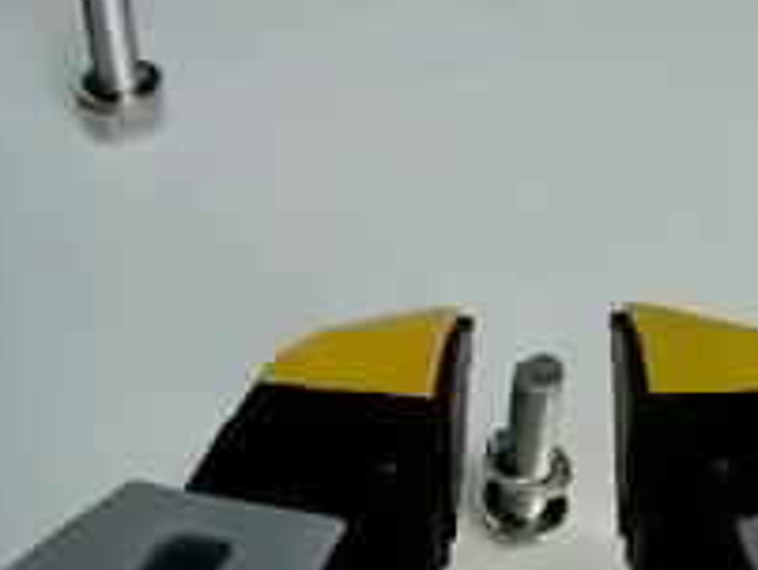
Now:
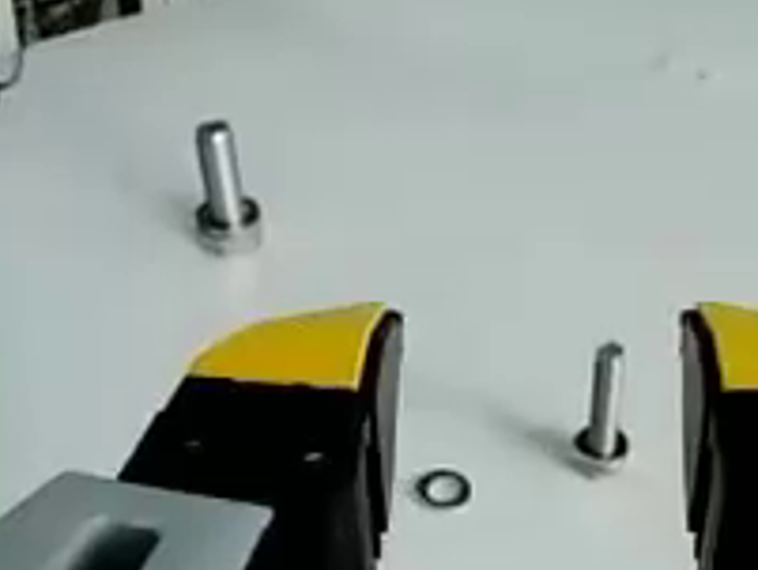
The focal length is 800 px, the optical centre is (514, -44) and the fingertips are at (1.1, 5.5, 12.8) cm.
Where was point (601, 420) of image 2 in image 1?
[527, 444]
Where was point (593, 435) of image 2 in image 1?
[516, 458]
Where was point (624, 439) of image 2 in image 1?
[562, 458]
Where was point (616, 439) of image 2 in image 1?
[552, 460]
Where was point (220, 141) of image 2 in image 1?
out of view
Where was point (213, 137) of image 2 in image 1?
out of view
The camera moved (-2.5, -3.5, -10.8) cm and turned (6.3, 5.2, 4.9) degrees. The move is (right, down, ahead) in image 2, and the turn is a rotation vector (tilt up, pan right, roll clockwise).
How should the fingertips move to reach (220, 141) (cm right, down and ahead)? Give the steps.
Same point in image 1: out of view, so can't triangulate
Depth by eye ~ 34.5 cm
Right of the camera ~ -13.6 cm
Down from the camera ~ 8.5 cm
Offset = (right, down, depth) - fingertips = (-13.6, 8.5, 34.5) - (1.1, 5.5, 12.8) = (-14.7, 3.0, 21.7) cm
Would closing now pinch that exact spot? no
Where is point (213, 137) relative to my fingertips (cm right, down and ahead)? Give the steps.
Same point in image 1: out of view, so can't triangulate
Depth by eye ~ 34.3 cm
Right of the camera ~ -13.9 cm
Down from the camera ~ 8.3 cm
Offset = (right, down, depth) - fingertips = (-13.9, 8.3, 34.3) - (1.1, 5.5, 12.8) = (-15.0, 2.8, 21.5) cm
Would closing now pinch that exact spot? no
